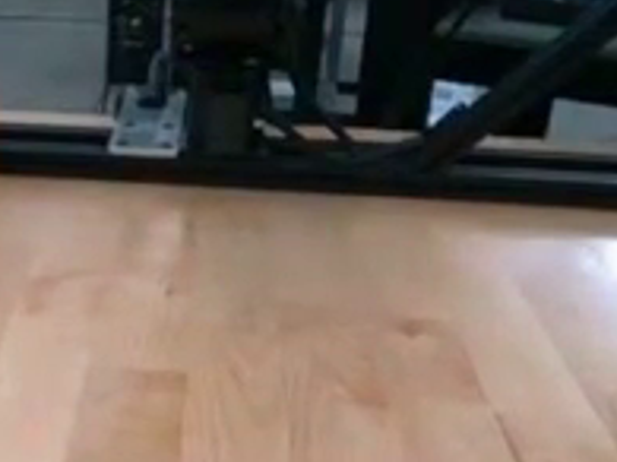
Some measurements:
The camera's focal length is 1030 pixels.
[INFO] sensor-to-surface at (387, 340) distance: 54.7 centimeters
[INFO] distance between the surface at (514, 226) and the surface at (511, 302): 13.0 centimeters
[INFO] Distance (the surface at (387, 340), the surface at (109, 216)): 22.0 centimeters
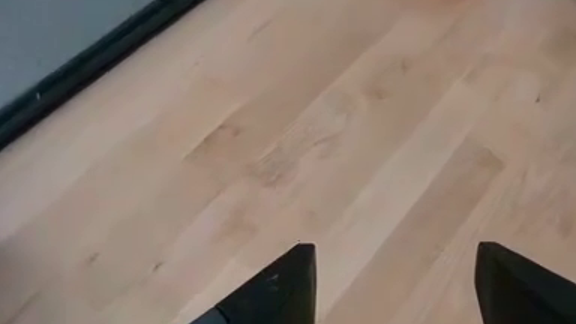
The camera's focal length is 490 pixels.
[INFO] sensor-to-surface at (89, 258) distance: 41.4 centimeters
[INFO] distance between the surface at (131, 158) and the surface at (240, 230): 11.6 centimeters
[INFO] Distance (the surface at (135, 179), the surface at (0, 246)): 11.3 centimeters
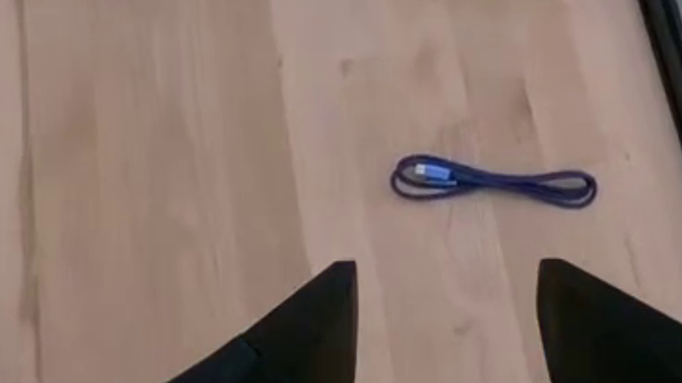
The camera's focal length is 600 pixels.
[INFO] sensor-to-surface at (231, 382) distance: 6.3 centimeters
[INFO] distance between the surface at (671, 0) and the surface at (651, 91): 7.6 centimeters
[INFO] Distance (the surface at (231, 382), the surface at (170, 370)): 38.2 centimeters
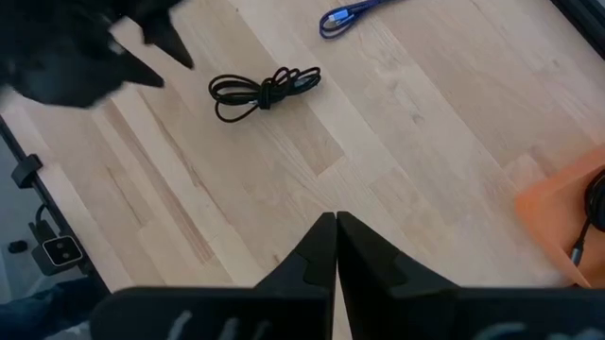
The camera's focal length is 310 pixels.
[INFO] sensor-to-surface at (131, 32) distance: 46.1 centimeters
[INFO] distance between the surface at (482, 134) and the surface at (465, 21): 14.1 centimeters
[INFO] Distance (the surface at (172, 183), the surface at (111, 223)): 12.5 centimeters
